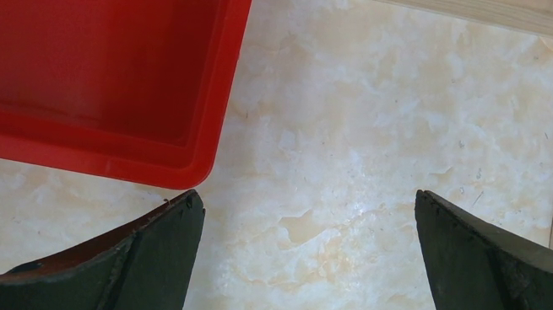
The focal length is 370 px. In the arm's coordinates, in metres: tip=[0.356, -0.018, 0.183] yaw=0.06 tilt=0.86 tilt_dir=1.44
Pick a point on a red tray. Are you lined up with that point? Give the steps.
Red tray: pixel (92, 52)
Where the gripper would land if it went straight down: (265, 169)
Offset right in the picture ≈ -0.131 m
Offset up in the picture ≈ 0.090 m
Picture right, in the arm's axes = (cos(yaw), sin(yaw)) = (cos(0.06), sin(0.06)) = (0.998, 0.060)
Picture up, in the arm's axes = (-sin(yaw), cos(yaw)) = (-0.060, 0.998)
Move = offset right × picture right + offset up × picture up = -0.131 × (0.998, 0.060) + 0.090 × (-0.060, 0.998) = (-0.136, 0.082) m
Goal = tip + move = (0.356, -0.018) + (-0.136, 0.082) = (0.220, 0.064) m
Distance to move = √((-0.136)² + 0.082²) = 0.159 m
Lined up (within 0.02 m)? 0.159 ≥ 0.02, so no
